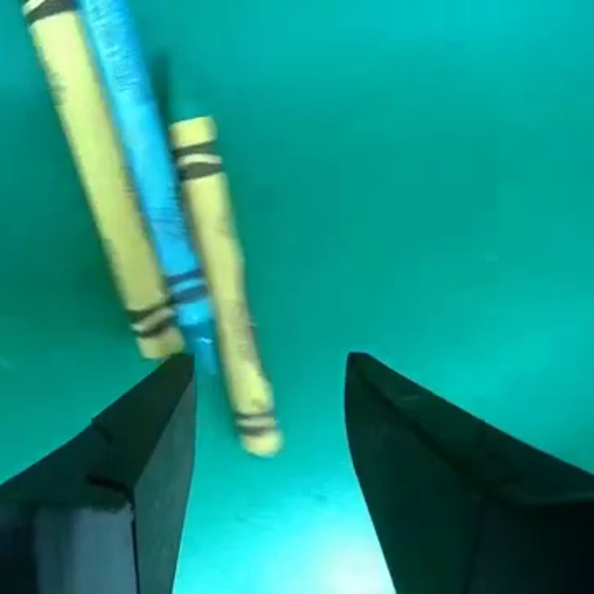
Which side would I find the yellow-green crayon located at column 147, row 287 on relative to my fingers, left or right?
Pretty sure it's left.
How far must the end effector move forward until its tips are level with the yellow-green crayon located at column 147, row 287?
That'd be 8 millimetres.
